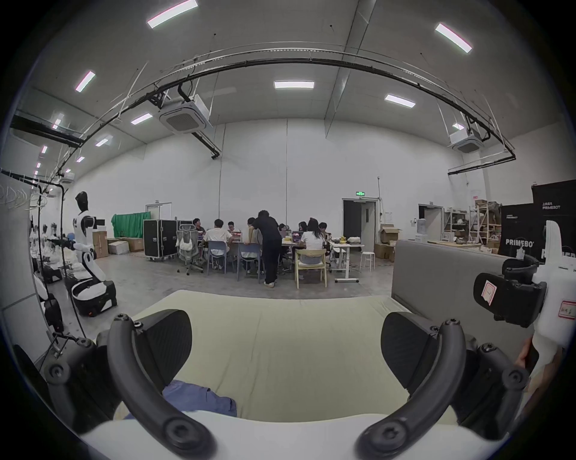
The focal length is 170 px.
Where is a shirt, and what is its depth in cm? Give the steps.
Pixel: (267, 225)
Opposite edges: (262, 216), (269, 242)
Size in the image = sqrt((269 - 262)^2 + (242 - 216)^2) = 27 px
Real size ≈ 49.4 cm
Distance from the camera = focal length * real size / size in the image = 170 * 49.4 / 27 = 311.0 cm
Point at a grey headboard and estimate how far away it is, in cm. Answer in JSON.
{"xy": [433, 280], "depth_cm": 78.2}
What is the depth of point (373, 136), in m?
5.909
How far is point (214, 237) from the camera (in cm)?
344.7
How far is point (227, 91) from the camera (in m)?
4.031
